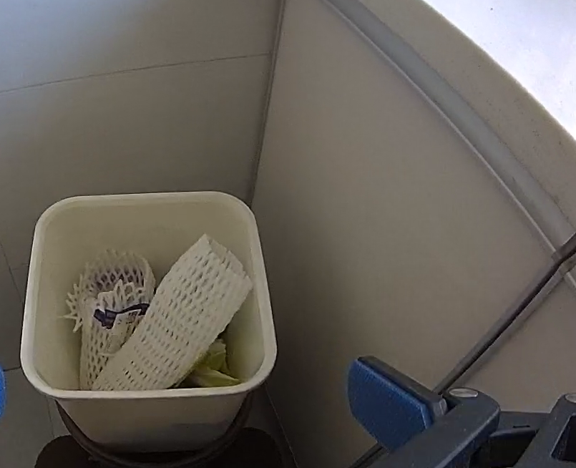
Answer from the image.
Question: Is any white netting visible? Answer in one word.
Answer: Yes

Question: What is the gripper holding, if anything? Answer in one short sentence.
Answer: The gripper isn't holding anything.

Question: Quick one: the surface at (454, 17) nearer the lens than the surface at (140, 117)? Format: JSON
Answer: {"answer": true}

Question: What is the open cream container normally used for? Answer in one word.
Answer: Trash

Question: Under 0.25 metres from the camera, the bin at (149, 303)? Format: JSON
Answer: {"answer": false}

